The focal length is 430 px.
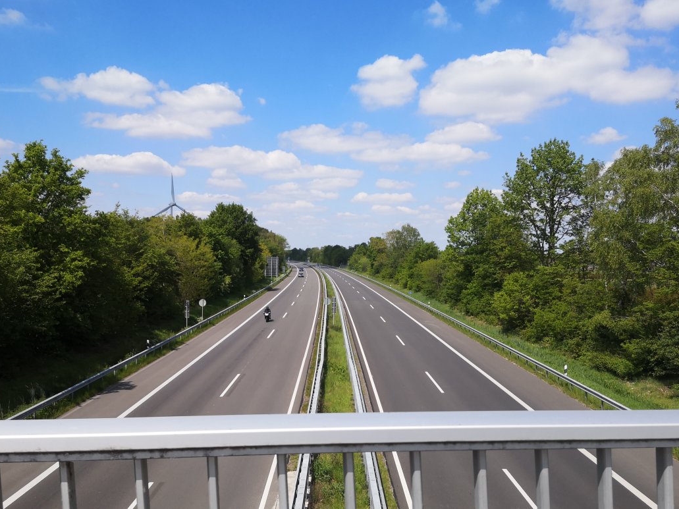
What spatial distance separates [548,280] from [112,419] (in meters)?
33.0

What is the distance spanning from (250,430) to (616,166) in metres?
30.2

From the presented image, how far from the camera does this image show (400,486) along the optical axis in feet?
33.1

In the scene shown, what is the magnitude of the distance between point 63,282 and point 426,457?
18066 millimetres

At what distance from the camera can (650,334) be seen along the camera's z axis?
821 inches

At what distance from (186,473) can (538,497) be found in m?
9.88

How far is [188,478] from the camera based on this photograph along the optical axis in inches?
358

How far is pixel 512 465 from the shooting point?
10.5 meters

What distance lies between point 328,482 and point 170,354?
18210 mm

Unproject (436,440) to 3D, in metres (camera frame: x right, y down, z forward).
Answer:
(0.41, 0.78, 1.78)

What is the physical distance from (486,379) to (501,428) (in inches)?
769

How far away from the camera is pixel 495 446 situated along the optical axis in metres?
1.80

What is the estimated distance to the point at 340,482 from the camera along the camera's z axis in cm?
885

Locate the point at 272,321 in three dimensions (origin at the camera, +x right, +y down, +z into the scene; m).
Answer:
(-5.72, 5.85, 37.41)

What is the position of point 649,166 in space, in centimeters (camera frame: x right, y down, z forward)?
(1817, -517, 2429)

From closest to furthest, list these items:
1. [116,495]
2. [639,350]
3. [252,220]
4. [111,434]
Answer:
[111,434] < [116,495] < [639,350] < [252,220]

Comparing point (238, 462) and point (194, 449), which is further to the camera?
point (238, 462)

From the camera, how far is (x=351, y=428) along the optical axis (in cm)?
172

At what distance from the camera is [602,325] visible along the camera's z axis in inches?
940

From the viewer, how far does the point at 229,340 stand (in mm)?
29161

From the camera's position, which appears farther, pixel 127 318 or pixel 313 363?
pixel 127 318

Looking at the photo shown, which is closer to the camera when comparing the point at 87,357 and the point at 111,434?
the point at 111,434

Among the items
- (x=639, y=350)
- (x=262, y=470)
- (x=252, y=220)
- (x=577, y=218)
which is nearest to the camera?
(x=262, y=470)
